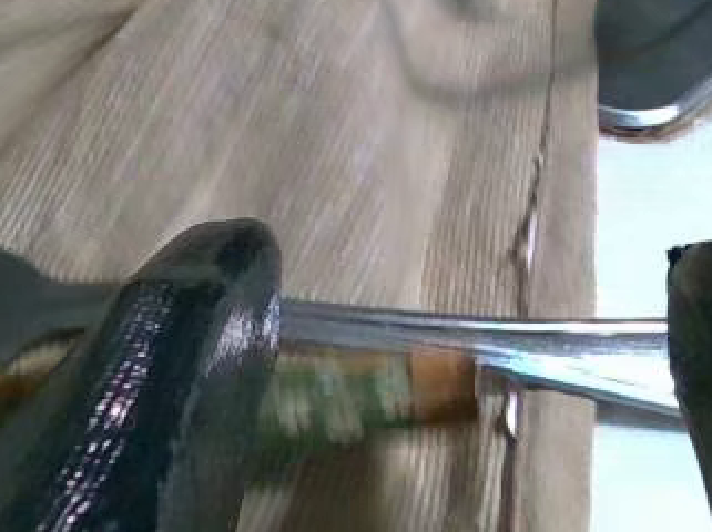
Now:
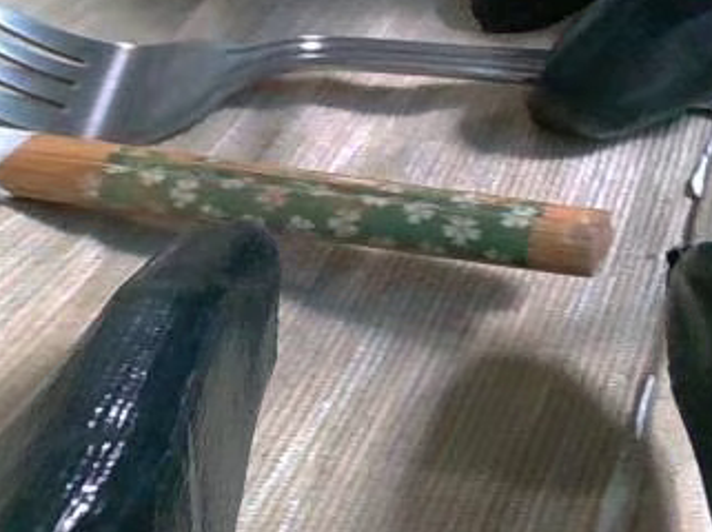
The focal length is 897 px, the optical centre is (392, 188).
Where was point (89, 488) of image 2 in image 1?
on the gripper
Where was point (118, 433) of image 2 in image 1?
on the gripper
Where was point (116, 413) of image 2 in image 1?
on the gripper
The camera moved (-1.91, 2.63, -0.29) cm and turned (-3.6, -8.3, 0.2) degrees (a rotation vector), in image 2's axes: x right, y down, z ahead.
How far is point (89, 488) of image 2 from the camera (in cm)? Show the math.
Same point in image 1: it moves with the camera, so can't triangulate
Depth by eye ≈ 6.0 cm
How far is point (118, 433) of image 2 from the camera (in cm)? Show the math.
Same point in image 1: it moves with the camera, so can't triangulate
Depth by eye ≈ 6.3 cm
